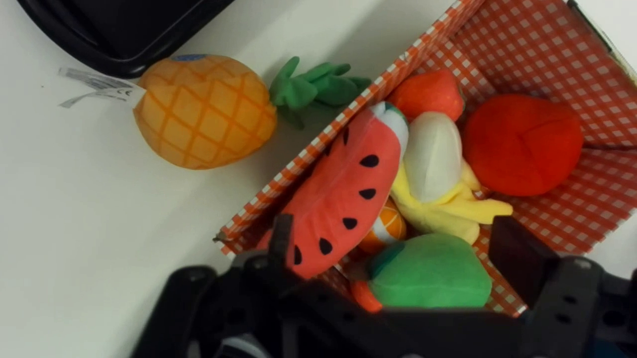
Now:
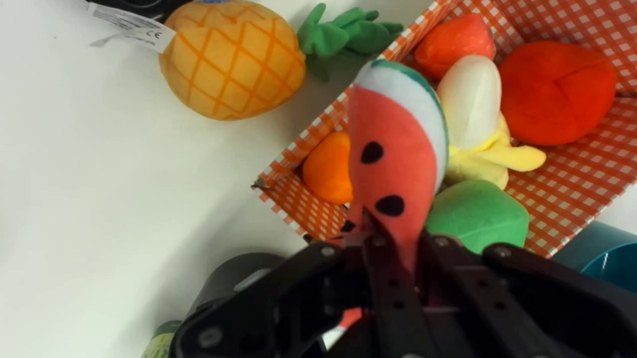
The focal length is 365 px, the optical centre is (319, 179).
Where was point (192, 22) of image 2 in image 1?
[162, 80]
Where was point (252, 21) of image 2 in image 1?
[221, 79]
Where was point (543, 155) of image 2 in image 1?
[510, 208]
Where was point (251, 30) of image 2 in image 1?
[219, 87]
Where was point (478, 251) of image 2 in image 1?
[444, 307]
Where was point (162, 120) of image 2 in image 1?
[142, 164]
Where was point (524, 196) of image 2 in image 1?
hidden
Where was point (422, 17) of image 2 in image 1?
[379, 78]
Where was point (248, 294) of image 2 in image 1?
on the gripper
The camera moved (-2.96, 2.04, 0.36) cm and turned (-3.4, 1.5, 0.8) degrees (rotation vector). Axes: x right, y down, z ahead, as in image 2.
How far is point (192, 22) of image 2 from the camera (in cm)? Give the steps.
Same point in image 1: (162, 80)
Lens distortion: small
With the camera's turn undone = (162, 80) rotated by (3.4, -1.5, -0.8) degrees = (146, 57)
Parallax in x = 146 − 192 = -46 px
Pixels from centre = 146 − 319 = -173 px
Depth = (focal length × move right − pixels from centre × move ahead) / parallax = (365 × (-2.96) − (-173) × 0.36) / (-46) = (-1080.4 − (-62.28)) / (-46) = -1018.12 / (-46) = 22.1 cm
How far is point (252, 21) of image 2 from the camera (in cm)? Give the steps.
Same point in image 1: (221, 79)
Lens distortion: small
With the camera's turn undone = (221, 79) rotated by (3.4, -1.5, -0.8) degrees = (207, 56)
Parallax in x = 207 − 252 = -45 px
Pixels from centre = 207 − 319 = -112 px
Depth = (focal length × move right − pixels from centre × move ahead) / parallax = (365 × (-2.96) − (-112) × 0.36) / (-45) = (-1080.4 − (-40.32)) / (-45) = -1040.08 / (-45) = 23.1 cm
